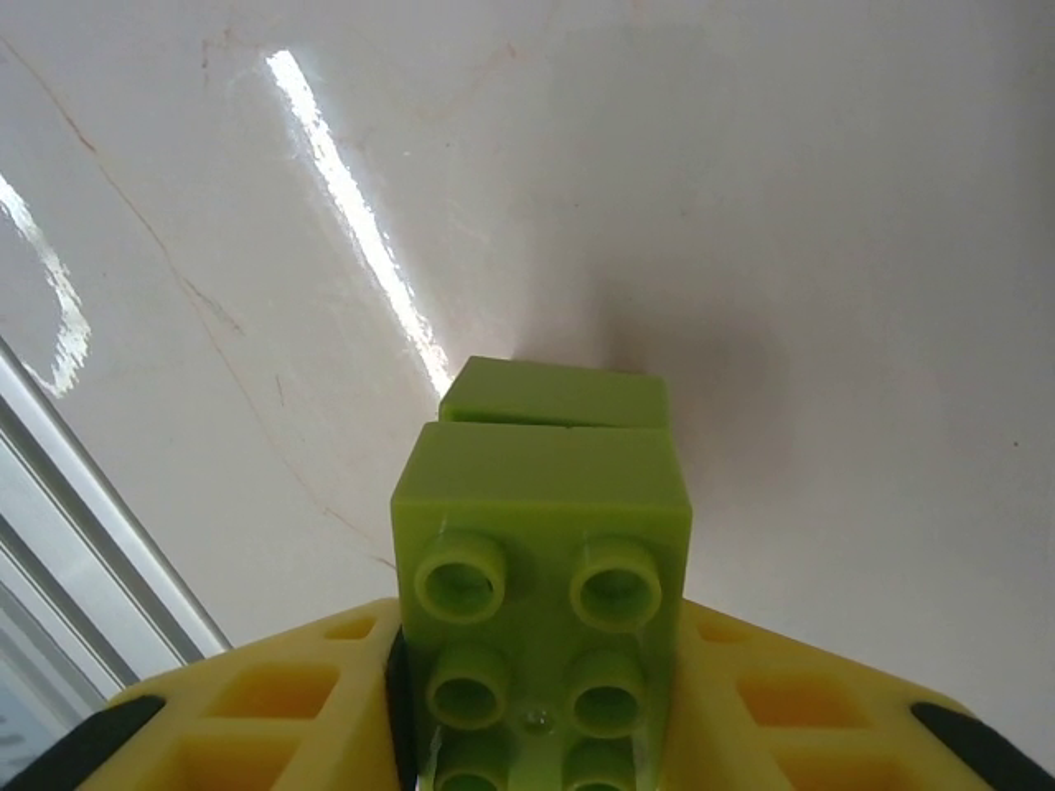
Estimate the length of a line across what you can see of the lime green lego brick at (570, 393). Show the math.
Physical size ≈ 3.3 cm
Edges: (449, 389), (667, 397)
Size in the image = sqrt((667 - 449)^2 + (397 - 389)^2) = 218 px
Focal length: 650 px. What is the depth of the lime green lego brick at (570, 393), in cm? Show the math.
Distance = focal length * physical size / size in the image = 650 * 3.3 / 218 = 9.8 cm
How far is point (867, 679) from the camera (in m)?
0.068
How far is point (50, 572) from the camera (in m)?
0.199
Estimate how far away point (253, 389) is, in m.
0.160
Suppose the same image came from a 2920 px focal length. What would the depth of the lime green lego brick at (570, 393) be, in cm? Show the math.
Distance = focal length * physical size / size in the image = 2920 * 3.3 / 218 = 44.2 cm
